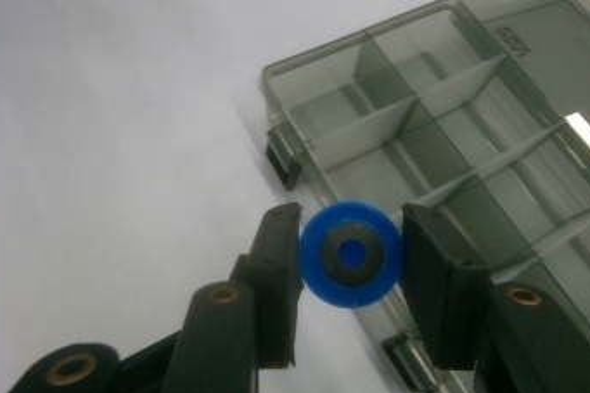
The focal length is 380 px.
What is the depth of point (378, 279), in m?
0.087
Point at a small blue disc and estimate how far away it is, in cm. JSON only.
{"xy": [343, 213], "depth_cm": 8.7}
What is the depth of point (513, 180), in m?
0.222
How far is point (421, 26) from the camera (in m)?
0.224
